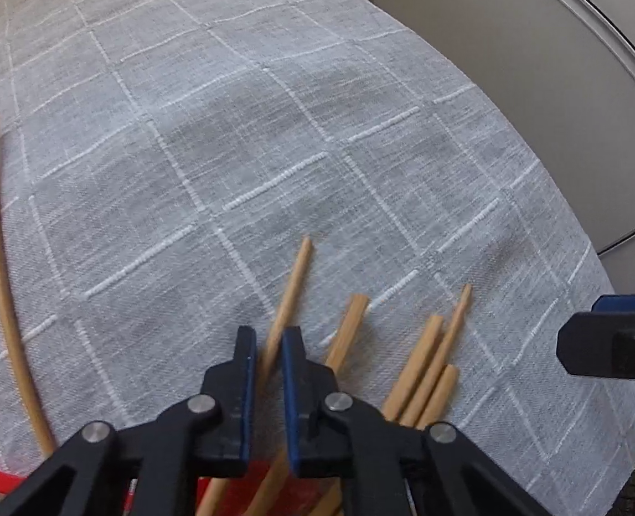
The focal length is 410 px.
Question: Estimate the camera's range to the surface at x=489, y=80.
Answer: It's 512 mm away.

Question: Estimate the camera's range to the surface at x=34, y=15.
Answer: It's 168 mm away.

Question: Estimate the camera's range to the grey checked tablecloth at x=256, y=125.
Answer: It's 154 mm away.

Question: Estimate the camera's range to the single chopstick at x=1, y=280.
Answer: It's 101 mm away.

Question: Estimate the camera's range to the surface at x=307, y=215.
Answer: It's 143 mm away.

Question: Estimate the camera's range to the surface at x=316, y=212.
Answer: It's 145 mm away.

